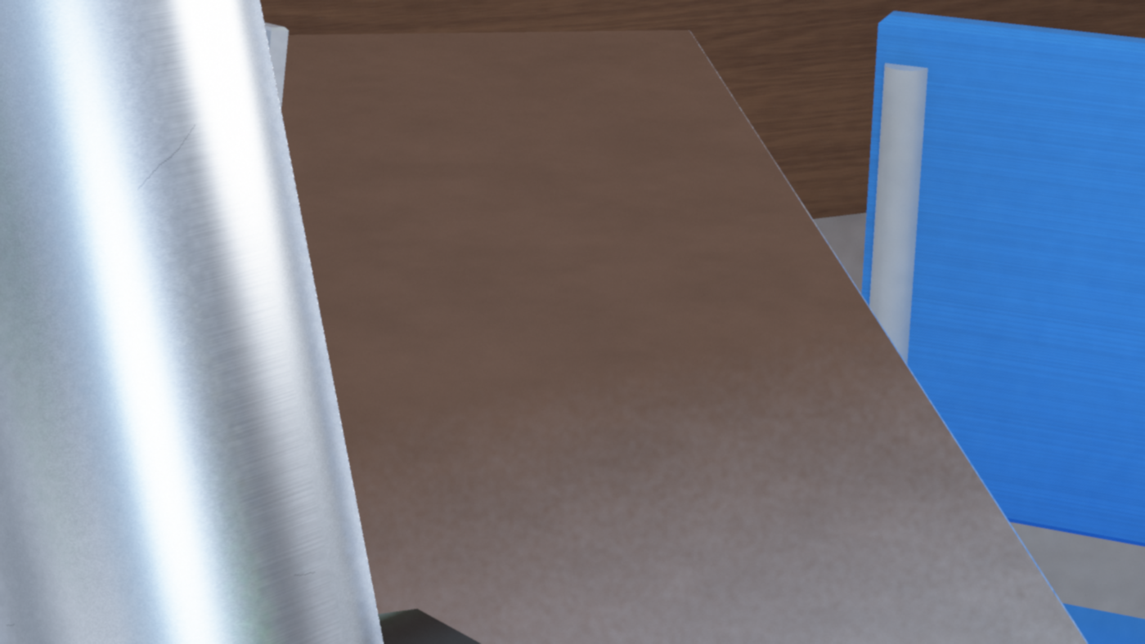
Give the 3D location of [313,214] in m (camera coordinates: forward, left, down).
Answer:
(1.325, 0.139, -0.058)

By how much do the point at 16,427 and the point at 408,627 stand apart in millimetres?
103

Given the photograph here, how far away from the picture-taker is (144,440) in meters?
0.44

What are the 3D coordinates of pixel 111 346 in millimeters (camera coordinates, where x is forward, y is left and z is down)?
(441, 82, 4)

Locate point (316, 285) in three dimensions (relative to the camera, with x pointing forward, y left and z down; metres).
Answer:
(1.221, 0.126, -0.018)

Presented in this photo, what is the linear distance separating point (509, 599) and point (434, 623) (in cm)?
39.9

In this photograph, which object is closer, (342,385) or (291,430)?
(291,430)

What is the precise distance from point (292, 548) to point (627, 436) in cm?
60.0

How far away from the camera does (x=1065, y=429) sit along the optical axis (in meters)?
1.60

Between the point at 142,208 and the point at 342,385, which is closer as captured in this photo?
the point at 142,208

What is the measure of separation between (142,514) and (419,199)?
91.3 cm

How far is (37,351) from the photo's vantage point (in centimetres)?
44.2

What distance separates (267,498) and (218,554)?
0.045 ft

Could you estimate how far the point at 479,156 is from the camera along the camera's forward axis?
4.687 ft

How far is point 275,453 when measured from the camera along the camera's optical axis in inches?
17.96

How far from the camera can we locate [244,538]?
1.481 feet

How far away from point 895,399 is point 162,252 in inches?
27.22

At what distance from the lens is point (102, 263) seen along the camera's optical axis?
439mm

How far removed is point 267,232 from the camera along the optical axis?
457mm

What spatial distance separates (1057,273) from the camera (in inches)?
61.74
